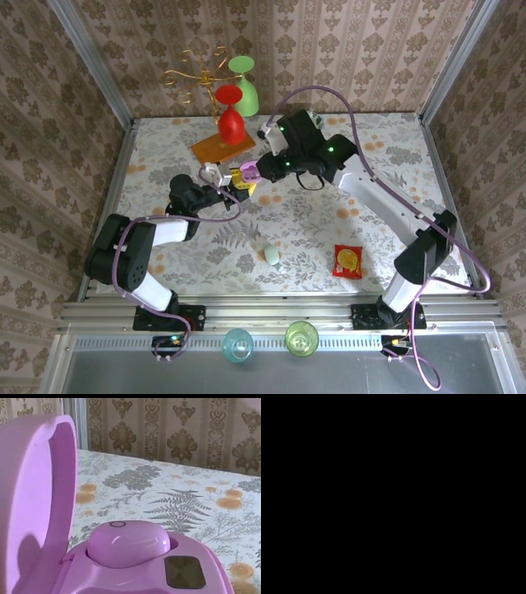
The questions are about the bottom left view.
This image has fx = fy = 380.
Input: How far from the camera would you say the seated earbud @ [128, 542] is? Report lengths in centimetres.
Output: 9.1cm
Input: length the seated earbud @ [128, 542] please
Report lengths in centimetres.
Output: 2.1cm
